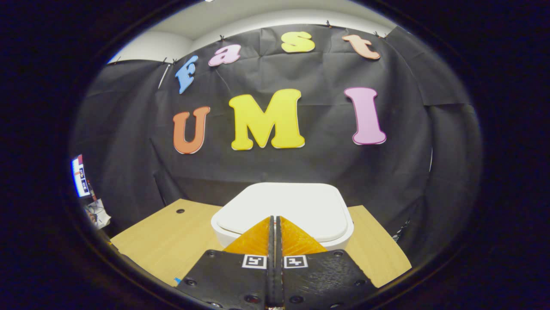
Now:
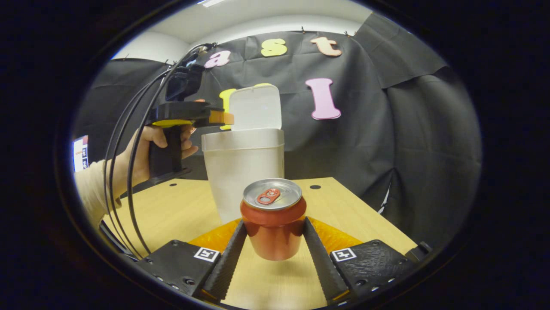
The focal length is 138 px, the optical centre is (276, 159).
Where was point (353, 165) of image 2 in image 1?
[386, 195]
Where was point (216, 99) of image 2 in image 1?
[225, 108]
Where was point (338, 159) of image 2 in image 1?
[374, 189]
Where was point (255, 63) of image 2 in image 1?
[274, 61]
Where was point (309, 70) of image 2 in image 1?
[346, 75]
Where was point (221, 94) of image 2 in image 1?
[231, 102]
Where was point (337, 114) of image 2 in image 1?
[382, 139]
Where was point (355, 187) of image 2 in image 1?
[384, 216]
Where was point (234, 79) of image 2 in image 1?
[248, 81]
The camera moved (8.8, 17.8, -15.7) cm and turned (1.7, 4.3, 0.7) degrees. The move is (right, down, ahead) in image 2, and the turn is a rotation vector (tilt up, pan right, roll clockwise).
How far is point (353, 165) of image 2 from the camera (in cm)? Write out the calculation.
In image 1: (386, 195)
Lens distortion: too large to triangulate
Depth ~ 70.4 cm
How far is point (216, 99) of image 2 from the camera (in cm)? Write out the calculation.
In image 1: (225, 108)
Lens distortion: too large to triangulate
Depth ~ 76.3 cm
